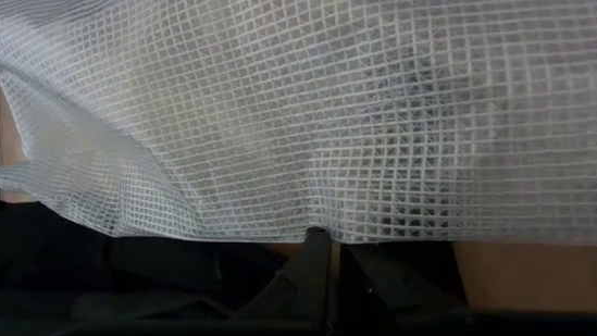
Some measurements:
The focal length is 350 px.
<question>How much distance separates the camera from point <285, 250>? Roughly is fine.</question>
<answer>5 in</answer>
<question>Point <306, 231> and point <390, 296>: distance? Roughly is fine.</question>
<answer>2 in</answer>
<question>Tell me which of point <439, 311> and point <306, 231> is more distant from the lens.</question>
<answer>point <306, 231></answer>
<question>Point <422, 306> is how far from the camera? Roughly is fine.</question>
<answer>2 in</answer>
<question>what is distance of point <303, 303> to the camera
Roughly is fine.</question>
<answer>2 in</answer>
